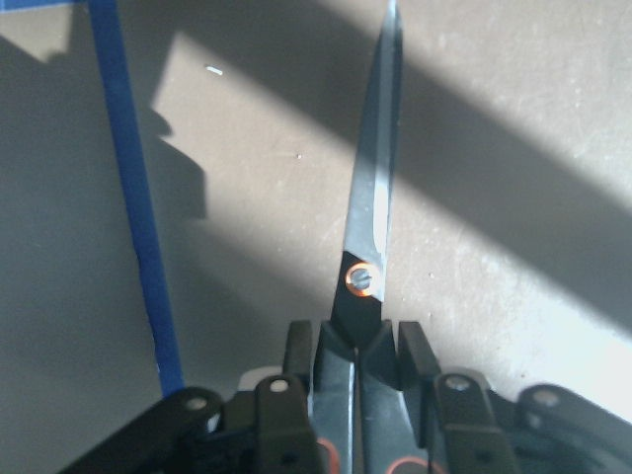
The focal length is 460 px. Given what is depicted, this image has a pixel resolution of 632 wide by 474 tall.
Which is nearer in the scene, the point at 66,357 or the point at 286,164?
the point at 286,164

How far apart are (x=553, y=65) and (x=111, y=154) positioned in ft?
0.497

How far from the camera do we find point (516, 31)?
0.145 metres

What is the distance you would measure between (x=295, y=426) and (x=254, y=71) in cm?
11.3

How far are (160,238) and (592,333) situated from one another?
0.161m

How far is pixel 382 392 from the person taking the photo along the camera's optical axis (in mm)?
135

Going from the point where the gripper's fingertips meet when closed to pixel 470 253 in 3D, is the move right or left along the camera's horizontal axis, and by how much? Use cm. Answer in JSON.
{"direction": "right", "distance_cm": 4.0}

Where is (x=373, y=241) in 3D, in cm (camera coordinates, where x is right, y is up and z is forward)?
(1.5, -0.2, 13.8)

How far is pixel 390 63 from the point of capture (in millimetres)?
142

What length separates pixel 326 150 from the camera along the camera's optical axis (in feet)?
0.517

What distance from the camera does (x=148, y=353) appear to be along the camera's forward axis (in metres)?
0.181

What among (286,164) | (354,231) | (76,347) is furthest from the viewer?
(76,347)

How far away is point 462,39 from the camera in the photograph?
146 millimetres

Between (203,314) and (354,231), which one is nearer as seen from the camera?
(354,231)

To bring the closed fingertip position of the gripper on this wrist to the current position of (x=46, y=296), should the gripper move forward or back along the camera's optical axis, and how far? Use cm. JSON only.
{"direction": "forward", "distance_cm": 1.9}

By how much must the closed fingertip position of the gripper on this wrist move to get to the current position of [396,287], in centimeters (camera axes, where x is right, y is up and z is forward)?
(1.5, 2.0, 0.8)

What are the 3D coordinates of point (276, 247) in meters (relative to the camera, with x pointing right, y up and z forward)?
(-0.017, -0.004, 0.167)

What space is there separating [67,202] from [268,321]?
0.280 ft

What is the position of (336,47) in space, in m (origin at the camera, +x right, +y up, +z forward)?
(0.004, 0.061, 0.150)

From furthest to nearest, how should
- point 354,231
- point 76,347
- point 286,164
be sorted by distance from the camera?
point 76,347 > point 286,164 > point 354,231

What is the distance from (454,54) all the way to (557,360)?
115mm

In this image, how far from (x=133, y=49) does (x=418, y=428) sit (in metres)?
0.148

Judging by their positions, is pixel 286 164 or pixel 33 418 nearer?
pixel 286 164

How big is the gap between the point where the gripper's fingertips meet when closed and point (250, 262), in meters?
0.049

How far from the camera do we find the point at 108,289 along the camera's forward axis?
0.176m

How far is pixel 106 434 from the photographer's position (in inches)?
7.54

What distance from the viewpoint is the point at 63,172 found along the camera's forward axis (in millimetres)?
166
